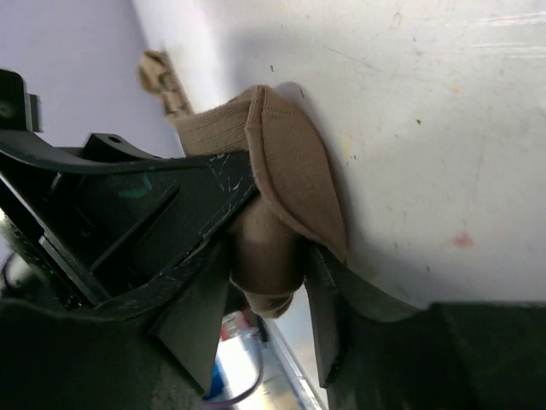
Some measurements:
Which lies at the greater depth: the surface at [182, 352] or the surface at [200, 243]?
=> That's the surface at [200, 243].
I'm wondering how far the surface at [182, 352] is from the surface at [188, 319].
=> I'd say 0.008 metres.
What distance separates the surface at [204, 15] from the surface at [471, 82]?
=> Somewhere around 0.185 metres.
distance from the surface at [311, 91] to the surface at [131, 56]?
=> The distance is about 0.572 metres.
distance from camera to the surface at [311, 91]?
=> Roughly 0.119 metres.
